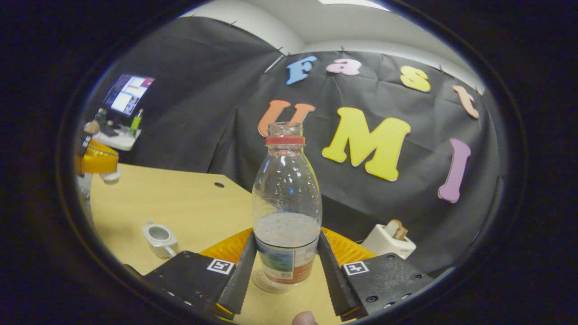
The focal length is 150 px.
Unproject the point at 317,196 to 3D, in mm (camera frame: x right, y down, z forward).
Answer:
(22, 27, 111)

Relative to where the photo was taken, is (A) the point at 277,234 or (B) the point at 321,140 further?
(B) the point at 321,140

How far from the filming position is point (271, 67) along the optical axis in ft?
3.490

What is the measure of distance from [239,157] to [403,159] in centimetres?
89.7

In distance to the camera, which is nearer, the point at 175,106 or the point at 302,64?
the point at 175,106

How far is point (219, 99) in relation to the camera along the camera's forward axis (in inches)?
34.25

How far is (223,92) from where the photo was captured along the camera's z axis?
2.854 feet

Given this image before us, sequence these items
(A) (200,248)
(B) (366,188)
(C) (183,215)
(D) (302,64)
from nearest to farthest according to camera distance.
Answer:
(A) (200,248)
(C) (183,215)
(B) (366,188)
(D) (302,64)

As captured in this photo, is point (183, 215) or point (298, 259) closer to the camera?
point (298, 259)

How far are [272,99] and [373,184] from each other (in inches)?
33.29

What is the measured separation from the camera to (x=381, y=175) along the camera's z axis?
50.9 cm

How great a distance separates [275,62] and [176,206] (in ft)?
4.971

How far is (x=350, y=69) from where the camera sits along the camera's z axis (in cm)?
71.5

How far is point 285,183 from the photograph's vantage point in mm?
103

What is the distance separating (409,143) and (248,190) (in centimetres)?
88.2

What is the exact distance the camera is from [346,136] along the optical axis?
61.4 cm

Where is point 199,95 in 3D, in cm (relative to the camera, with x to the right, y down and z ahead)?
(-65.6, -58.2, 76.9)

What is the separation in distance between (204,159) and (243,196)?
526 mm

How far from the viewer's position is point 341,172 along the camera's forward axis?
585mm

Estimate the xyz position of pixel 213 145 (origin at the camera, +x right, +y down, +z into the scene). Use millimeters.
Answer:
(-571, -174, 962)

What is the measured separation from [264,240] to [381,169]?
57.4cm

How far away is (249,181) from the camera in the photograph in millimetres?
801

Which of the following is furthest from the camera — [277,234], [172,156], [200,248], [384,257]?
[172,156]
